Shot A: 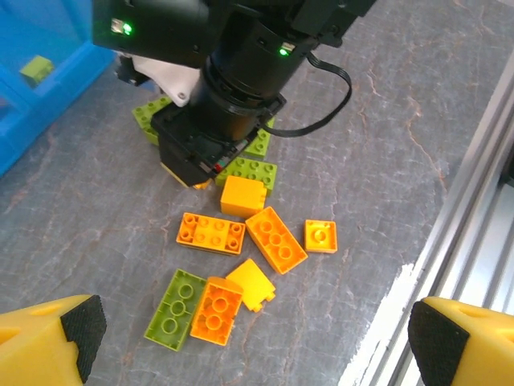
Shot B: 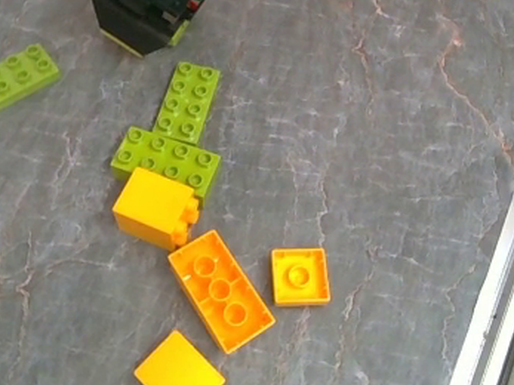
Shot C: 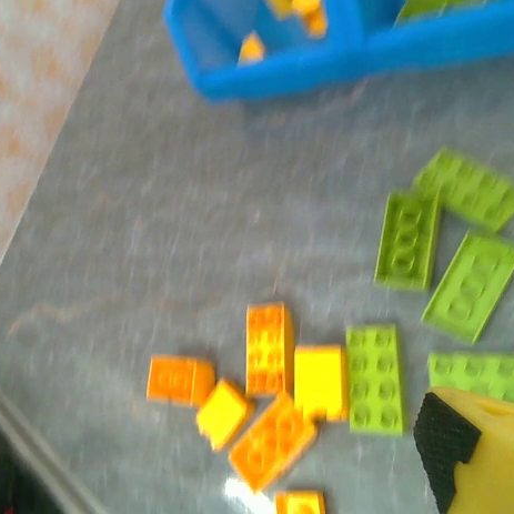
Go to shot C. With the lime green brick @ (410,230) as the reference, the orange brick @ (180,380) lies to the left in the picture.
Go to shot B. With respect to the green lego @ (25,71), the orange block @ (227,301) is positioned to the right in the frame.
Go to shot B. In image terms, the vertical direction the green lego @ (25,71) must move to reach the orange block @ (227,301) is down.
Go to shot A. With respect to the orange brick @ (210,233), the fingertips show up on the right side of the frame.
